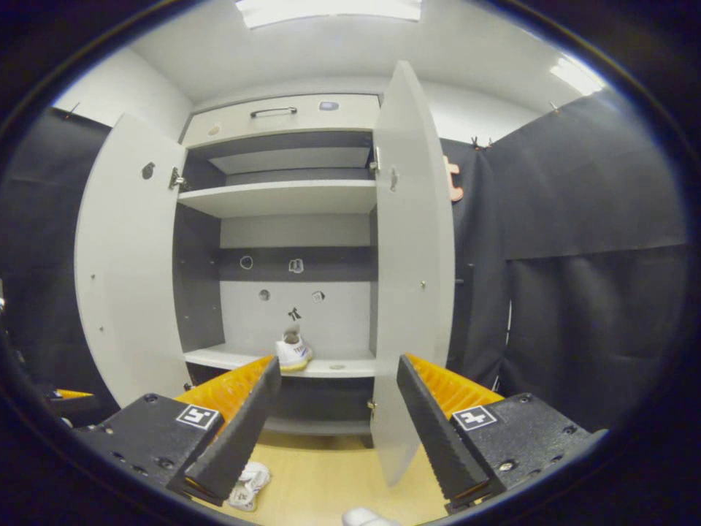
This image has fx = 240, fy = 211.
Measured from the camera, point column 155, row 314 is 34.2 cm away.
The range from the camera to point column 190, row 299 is 47.5 cm.
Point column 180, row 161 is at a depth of 41.3 cm.
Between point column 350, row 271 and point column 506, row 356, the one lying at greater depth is point column 506, row 356.
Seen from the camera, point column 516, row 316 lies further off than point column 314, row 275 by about 25.6 cm.
